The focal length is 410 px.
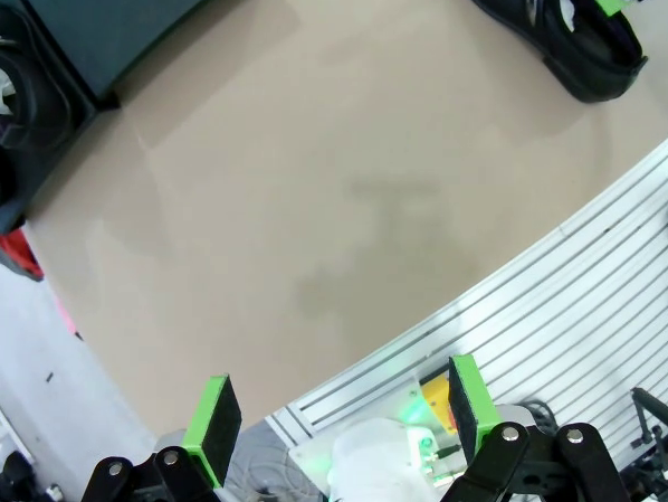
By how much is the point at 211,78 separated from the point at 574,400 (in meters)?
0.680

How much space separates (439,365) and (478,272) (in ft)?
0.683

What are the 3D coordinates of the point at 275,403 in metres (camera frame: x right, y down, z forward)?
(-0.068, 0.174, 0.441)

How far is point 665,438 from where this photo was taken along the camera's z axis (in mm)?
509

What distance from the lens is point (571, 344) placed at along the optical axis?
1.729 ft

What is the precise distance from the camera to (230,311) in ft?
1.419

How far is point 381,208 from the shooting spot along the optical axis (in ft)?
1.314

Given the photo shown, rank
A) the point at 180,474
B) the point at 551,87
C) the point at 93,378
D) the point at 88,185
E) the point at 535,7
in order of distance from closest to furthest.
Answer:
the point at 180,474, the point at 535,7, the point at 551,87, the point at 88,185, the point at 93,378

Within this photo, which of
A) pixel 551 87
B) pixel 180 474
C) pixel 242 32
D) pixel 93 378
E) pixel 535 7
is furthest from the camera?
pixel 93 378

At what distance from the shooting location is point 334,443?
565 mm

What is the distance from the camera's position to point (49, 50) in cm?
32.6

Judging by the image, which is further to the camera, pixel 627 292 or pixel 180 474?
pixel 627 292

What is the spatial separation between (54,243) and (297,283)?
1.113 feet

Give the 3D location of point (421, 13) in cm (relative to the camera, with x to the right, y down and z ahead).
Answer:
(9.1, -24.8, 36.9)

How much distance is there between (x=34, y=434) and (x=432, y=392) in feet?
7.677

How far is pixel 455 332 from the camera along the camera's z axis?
0.544m

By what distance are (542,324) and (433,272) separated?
253 millimetres

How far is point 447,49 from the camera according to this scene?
37.1 centimetres

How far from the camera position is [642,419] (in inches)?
19.70

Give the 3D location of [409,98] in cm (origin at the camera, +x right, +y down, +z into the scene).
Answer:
(7.5, -15.2, 38.3)

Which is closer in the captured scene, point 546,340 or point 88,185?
point 88,185

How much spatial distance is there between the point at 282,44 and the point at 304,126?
0.096 meters

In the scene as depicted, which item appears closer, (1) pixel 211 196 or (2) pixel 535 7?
(2) pixel 535 7
